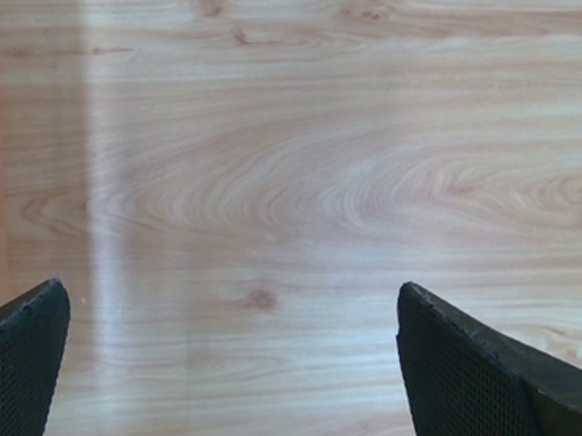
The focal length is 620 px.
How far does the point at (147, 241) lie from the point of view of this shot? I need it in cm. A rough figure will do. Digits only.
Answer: 32
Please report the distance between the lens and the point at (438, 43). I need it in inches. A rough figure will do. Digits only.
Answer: 14
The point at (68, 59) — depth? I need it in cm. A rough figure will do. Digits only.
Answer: 31
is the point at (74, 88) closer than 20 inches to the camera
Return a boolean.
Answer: True
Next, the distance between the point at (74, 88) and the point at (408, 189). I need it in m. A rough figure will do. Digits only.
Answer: 0.19
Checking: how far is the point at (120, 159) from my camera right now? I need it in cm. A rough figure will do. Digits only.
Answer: 32
